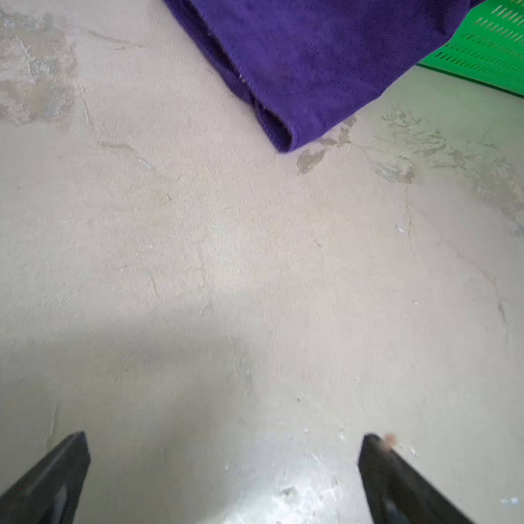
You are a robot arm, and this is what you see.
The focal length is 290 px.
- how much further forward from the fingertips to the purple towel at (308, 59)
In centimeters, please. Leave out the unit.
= 22.4
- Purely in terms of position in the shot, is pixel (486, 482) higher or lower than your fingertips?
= lower
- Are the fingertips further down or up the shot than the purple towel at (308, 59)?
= down
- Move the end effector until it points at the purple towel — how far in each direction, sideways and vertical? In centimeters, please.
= 7.5 right / 11.3 up
